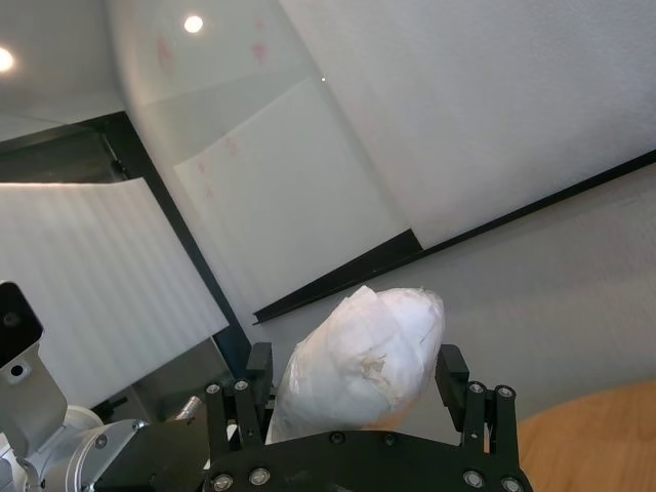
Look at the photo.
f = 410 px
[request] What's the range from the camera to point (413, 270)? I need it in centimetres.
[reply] around 79.8 centimeters
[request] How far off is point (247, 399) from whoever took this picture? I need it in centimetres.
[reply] around 13.1 centimeters
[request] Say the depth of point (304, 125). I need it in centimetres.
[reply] around 89.1 centimeters
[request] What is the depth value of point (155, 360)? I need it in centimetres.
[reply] around 196.1 centimeters
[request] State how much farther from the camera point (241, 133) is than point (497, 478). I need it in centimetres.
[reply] around 108.4 centimeters
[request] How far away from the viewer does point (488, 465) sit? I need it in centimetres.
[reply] around 10.4 centimeters
